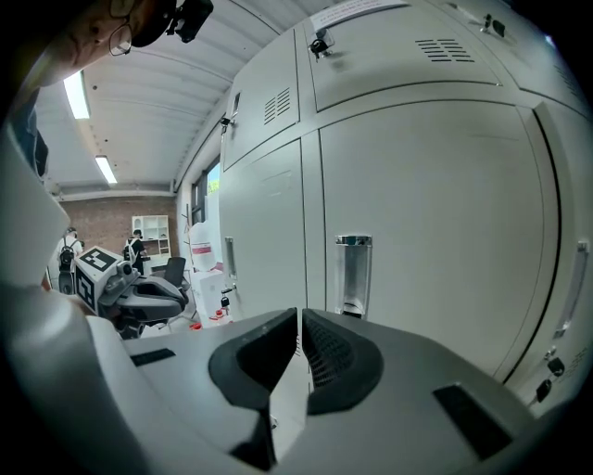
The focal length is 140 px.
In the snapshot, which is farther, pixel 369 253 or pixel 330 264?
pixel 330 264

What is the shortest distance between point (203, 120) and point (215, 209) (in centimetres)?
156.0

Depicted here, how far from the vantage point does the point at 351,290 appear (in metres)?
0.16

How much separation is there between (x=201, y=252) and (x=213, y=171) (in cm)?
209.3

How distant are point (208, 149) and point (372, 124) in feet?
9.14

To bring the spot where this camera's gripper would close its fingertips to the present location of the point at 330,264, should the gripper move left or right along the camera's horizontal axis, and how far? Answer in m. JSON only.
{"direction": "right", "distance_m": 0.049}

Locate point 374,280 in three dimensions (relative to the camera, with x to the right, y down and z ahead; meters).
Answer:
(0.087, 0.049, 0.145)

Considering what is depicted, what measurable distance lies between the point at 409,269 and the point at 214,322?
1.53 metres

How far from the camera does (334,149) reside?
6.32 inches

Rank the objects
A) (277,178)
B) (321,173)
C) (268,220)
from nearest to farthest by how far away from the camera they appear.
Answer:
(321,173), (277,178), (268,220)

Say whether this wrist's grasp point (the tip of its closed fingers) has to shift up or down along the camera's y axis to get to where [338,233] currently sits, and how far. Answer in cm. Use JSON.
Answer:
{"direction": "up", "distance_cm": 5.9}

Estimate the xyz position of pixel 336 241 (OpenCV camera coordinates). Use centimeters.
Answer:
(4.8, 0.5, 17.1)

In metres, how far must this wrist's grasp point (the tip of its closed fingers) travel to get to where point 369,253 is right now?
0.10

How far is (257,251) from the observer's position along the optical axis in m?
0.27

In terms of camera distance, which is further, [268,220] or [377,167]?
[268,220]

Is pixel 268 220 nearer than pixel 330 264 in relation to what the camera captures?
No

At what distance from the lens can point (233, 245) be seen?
327 millimetres

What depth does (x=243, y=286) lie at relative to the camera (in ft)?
1.04

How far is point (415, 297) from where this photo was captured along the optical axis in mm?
117

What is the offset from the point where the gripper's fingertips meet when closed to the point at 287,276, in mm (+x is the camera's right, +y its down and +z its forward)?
(-11, 12, 120)

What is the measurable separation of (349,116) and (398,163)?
0.09 metres

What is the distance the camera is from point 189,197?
130.70 inches

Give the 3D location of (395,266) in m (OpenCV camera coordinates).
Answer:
(0.104, 0.031, 0.131)

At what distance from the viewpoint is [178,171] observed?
2.98 metres

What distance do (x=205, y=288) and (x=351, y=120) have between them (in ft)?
5.40

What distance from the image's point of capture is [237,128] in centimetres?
30.2

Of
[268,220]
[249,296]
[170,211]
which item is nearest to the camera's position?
[268,220]
